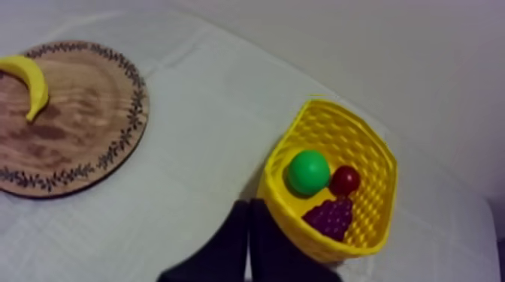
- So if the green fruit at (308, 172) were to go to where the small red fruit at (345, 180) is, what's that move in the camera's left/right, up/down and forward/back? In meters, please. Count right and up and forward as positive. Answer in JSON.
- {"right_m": 0.064, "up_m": -0.016, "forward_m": 0.028}
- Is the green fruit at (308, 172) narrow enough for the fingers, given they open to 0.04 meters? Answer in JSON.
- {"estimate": false}
